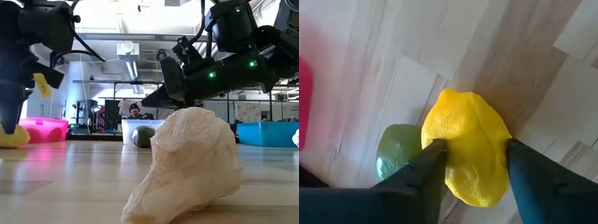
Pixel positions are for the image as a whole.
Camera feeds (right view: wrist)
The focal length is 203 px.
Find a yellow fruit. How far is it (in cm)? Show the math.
Location: (468, 146)
Endpoints: (438, 98), (503, 195)
Apparent size = √((503 − 438)² + (195 − 98)²) = 117 px
Actual size ≈ 5.9 cm
Depth = focal length × actual size ÷ apparent size = 203 × 5.9 ÷ 117 = 10.2 cm
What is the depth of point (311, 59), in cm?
15.6
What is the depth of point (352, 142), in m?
0.17
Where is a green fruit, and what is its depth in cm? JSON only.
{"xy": [396, 149], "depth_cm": 11.1}
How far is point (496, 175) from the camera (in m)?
0.09
